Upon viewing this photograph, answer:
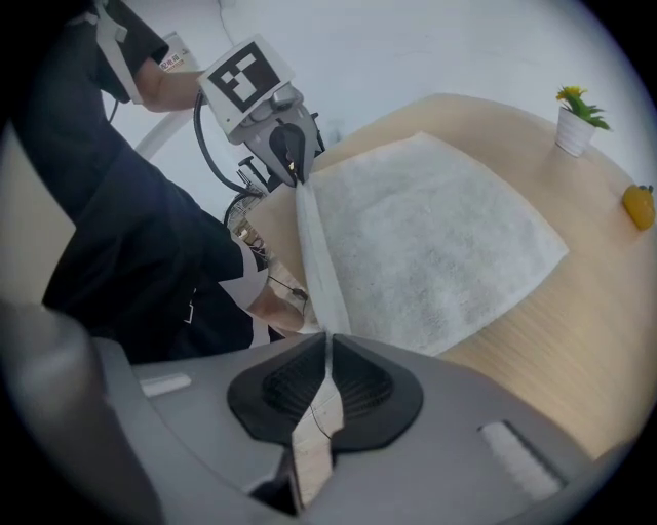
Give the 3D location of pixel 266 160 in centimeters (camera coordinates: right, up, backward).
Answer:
(-8.6, 13.4, -18.0)

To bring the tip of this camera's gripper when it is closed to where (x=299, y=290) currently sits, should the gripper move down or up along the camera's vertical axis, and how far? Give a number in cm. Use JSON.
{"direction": "down", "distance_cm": 16.3}

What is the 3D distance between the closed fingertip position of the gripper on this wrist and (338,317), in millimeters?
26

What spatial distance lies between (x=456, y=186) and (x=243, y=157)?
2011mm

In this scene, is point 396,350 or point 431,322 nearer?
point 396,350

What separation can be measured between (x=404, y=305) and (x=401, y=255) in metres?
0.045

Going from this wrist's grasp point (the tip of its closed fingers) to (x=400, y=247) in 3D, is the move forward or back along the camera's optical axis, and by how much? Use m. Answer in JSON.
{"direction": "forward", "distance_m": 0.035}

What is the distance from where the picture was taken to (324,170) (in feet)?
0.883

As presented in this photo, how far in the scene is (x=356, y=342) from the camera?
9.3cm

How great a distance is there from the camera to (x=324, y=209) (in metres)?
0.206

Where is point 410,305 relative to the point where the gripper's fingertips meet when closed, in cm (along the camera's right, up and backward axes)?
(7.4, 1.5, -1.3)

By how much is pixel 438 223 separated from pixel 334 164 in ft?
0.733

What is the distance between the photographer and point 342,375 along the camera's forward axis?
0.302 ft

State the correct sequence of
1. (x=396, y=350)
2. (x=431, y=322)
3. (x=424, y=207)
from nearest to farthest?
(x=396, y=350)
(x=431, y=322)
(x=424, y=207)

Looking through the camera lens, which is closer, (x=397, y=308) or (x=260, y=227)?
(x=397, y=308)

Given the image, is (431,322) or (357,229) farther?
(357,229)

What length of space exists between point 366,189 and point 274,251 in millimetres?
155

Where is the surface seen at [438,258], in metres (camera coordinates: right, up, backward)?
(0.104, 0.001, -0.132)

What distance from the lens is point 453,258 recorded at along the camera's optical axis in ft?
0.418

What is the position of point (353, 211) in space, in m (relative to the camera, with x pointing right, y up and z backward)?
(0.029, 0.060, -0.187)

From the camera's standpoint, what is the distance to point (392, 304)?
0.124 m

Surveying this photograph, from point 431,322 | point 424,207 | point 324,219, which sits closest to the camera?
point 431,322

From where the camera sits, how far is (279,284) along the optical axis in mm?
1204

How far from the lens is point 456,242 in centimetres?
13.2

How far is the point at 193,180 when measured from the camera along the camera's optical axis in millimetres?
1279

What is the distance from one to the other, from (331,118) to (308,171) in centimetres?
140.2

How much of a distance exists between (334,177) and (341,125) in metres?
1.314
